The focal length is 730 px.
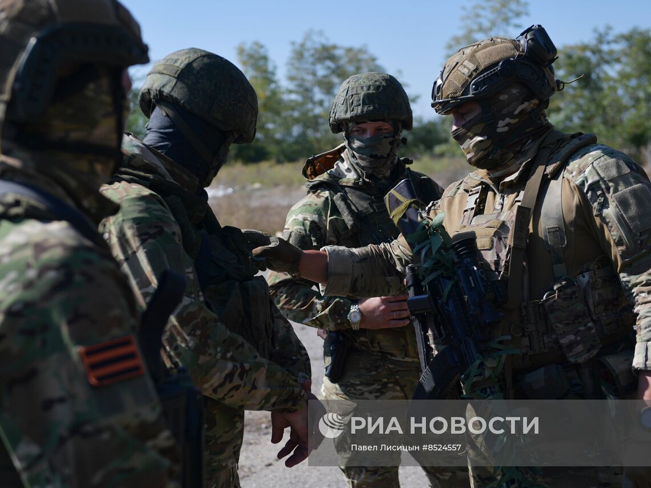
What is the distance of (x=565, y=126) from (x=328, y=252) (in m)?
41.3

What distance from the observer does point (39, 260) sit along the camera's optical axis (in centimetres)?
122

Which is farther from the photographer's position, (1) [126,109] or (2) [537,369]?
(2) [537,369]

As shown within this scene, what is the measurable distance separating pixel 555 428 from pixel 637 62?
53253mm

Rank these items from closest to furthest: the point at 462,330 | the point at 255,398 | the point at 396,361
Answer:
the point at 255,398
the point at 462,330
the point at 396,361

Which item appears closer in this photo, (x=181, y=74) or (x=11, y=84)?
(x=11, y=84)

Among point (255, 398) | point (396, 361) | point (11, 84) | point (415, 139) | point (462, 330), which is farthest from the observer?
point (415, 139)

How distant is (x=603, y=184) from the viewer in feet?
8.79

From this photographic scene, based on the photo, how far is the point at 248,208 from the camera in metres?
15.7

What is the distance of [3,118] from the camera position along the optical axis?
1409 mm

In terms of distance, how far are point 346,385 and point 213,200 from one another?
48.2 ft

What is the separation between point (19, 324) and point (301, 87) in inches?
1711

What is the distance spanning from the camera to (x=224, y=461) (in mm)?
2641

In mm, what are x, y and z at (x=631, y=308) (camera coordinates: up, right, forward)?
(-245, 1158, 2777)

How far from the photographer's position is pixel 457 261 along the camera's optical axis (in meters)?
2.93

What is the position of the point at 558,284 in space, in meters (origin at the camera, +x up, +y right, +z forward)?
(-0.15, 0.88, 2.76)

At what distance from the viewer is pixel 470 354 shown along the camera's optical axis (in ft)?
9.38

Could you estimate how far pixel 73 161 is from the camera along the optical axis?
4.88ft

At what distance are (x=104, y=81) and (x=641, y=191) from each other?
1973mm

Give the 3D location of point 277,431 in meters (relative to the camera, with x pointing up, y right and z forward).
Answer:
(-0.72, -0.19, 2.78)

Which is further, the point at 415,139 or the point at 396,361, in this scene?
the point at 415,139

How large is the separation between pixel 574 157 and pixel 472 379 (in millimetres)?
947

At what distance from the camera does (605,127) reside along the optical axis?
43.2 metres
